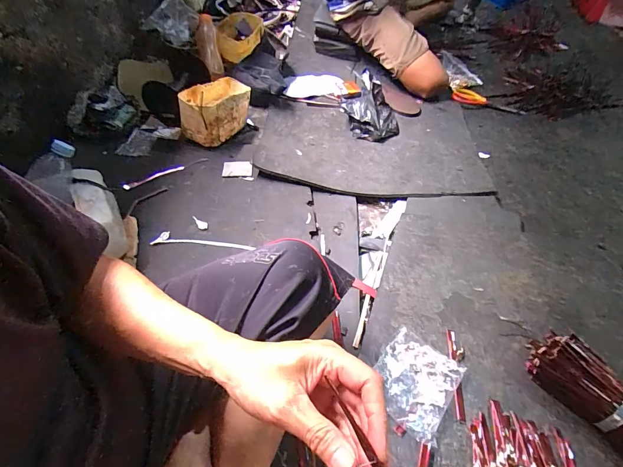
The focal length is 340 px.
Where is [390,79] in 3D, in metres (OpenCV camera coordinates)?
(0.273, -0.530, 1.182)

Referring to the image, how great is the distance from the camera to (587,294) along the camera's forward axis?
632mm

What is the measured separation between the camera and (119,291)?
1.108ft

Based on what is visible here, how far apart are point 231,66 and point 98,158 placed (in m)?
0.518

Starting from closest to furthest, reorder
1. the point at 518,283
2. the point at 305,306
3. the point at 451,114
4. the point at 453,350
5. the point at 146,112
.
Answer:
the point at 305,306 → the point at 453,350 → the point at 518,283 → the point at 146,112 → the point at 451,114

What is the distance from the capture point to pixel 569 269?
0.664 metres

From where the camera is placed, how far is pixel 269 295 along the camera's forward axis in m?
0.431

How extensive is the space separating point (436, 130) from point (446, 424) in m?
0.795

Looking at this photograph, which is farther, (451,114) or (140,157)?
(451,114)

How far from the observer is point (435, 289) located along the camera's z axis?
65.6 centimetres

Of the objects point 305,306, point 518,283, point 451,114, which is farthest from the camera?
point 451,114

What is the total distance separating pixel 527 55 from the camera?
1292 millimetres

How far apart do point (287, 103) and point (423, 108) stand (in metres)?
0.436

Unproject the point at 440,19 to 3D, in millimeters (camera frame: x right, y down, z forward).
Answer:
(509, -842, 1352)

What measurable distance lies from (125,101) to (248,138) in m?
0.328

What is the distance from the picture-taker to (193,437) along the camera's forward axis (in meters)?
0.433

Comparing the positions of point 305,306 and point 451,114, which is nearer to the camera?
point 305,306

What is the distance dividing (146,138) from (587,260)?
1.042 meters

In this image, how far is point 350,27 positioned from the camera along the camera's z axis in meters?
1.177

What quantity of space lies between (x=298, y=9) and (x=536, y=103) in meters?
0.941

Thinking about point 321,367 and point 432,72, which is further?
point 432,72

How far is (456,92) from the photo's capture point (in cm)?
113.1

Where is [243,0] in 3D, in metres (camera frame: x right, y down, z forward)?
(-0.263, -0.901, 1.330)
